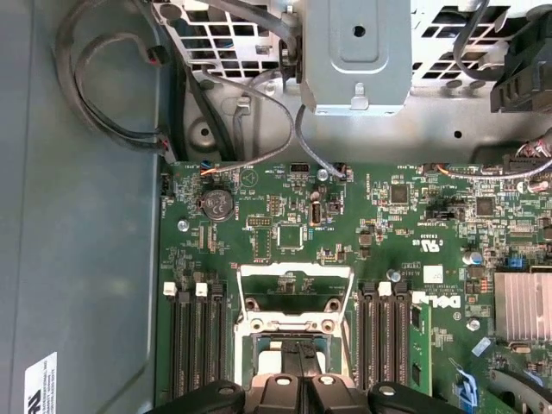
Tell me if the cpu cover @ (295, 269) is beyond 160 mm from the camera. yep
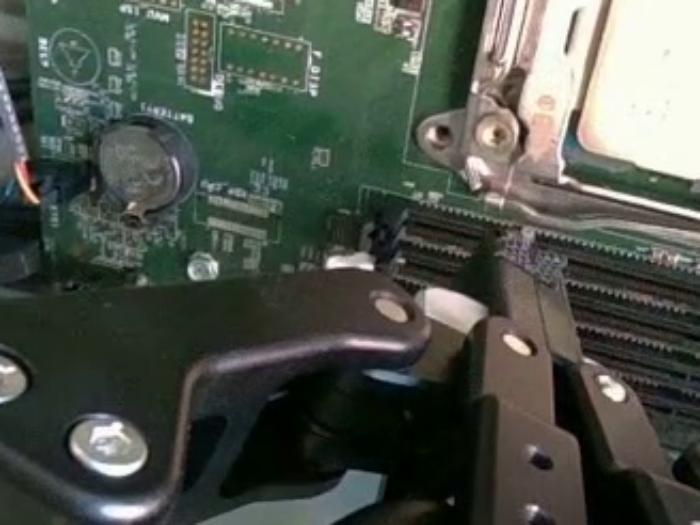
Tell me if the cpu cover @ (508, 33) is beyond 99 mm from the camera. yep
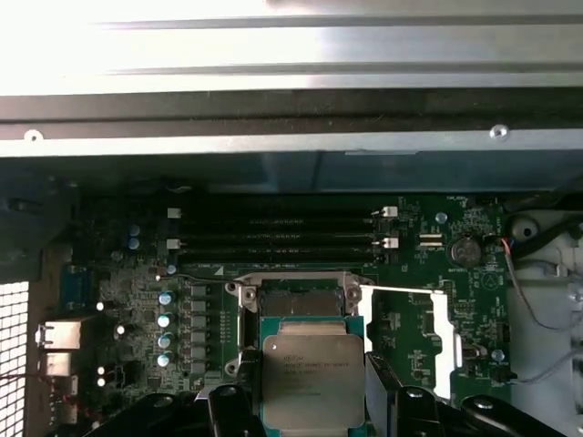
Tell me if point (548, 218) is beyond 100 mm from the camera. yep
